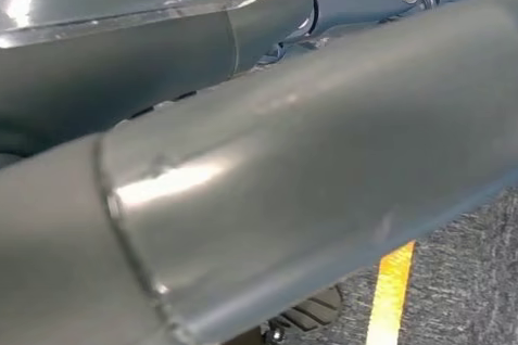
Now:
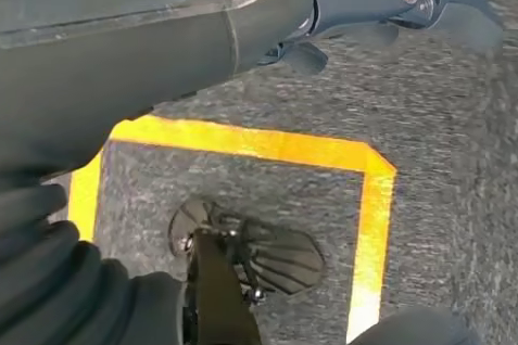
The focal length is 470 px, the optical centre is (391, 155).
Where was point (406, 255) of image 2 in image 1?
[426, 299]
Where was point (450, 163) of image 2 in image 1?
[476, 207]
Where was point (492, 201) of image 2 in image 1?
out of view
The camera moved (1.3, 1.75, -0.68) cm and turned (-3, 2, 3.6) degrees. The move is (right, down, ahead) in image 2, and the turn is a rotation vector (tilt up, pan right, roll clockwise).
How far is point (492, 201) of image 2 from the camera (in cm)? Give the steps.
Same point in image 1: out of view, so can't triangulate
Depth by eye: about 57.5 cm
